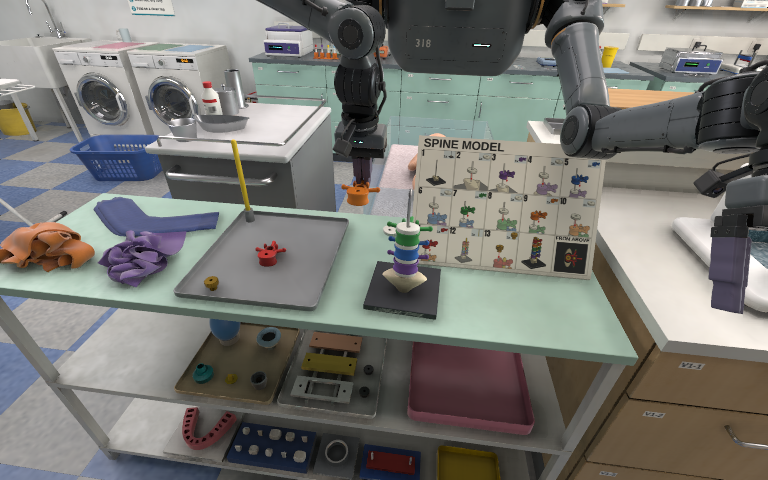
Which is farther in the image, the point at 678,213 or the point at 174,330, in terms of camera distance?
the point at 174,330

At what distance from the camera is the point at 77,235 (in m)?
0.930

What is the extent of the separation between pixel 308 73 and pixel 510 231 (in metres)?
2.617

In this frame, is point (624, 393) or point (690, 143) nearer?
point (690, 143)

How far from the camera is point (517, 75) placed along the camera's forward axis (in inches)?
109.31

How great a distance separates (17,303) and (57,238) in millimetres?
1547

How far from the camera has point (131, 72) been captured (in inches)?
127.52

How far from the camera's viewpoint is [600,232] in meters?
0.938

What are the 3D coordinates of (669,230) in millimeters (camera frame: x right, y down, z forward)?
(730, -24, 953)

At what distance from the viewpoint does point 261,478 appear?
1232 mm

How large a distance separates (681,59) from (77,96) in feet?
16.130

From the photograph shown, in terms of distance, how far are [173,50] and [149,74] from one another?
303 millimetres

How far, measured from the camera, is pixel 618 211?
1029 millimetres

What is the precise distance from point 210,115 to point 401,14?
84.1 cm

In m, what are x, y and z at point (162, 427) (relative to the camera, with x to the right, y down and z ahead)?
(-0.757, 0.641, 1.274)

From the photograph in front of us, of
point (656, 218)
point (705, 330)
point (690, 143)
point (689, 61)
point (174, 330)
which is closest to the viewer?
point (690, 143)

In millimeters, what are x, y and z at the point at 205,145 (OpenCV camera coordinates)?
(-574, -304, 1198)

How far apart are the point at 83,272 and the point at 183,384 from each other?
0.387 meters

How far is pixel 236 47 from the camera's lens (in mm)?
3488

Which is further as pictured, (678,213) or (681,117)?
(678,213)

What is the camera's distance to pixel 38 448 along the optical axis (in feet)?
4.250

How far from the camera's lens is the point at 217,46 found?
11.165 ft

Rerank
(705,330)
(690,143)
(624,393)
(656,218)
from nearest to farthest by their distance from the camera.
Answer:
(690,143), (705,330), (624,393), (656,218)
